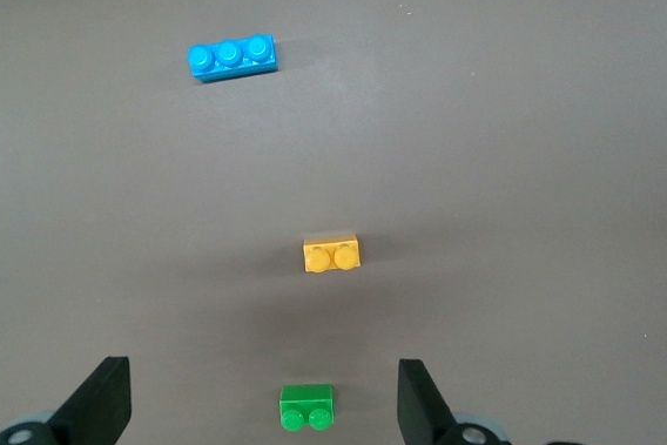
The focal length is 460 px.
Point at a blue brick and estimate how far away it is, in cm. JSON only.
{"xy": [231, 56], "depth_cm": 49.1}
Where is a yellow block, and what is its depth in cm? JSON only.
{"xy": [331, 253], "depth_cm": 51.6}
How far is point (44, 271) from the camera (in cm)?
57.1
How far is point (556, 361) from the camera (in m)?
0.559
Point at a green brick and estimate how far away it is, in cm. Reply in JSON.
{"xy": [307, 406], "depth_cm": 53.5}
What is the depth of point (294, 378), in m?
0.573
